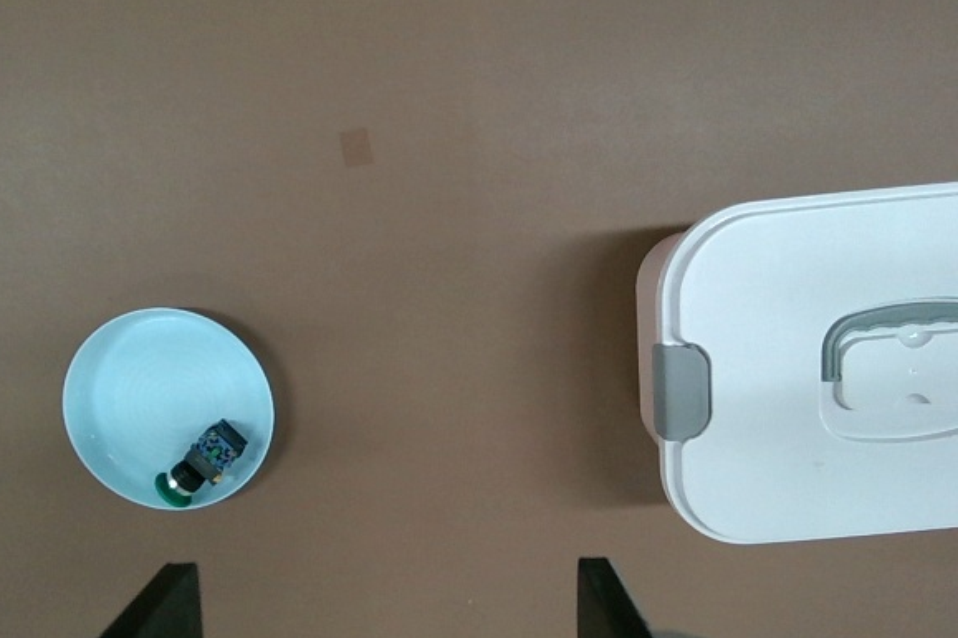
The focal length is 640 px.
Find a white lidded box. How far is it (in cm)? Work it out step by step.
Location: (826, 475)
Opposite edges: (793, 198), (813, 540)
Apparent span = sqrt((813 - 793)**2 + (540 - 198)**2) = 343 px
True span ~ 23.8 cm
Depth = focal length * true span / apparent span = 640 * 23.8 / 343 = 44.4 cm
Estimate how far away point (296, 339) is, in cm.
57.2
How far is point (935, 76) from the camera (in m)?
0.538
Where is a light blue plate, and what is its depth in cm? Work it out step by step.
Location: (133, 392)
Opposite edges: (63, 409), (273, 409)
Apparent span = 273 - 63 = 210 px
True span ~ 18.7 cm
Depth = focal length * true span / apparent span = 640 * 18.7 / 210 = 57.0 cm
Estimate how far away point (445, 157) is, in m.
0.546
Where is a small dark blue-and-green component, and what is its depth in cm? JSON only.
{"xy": [209, 457], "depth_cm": 55.6}
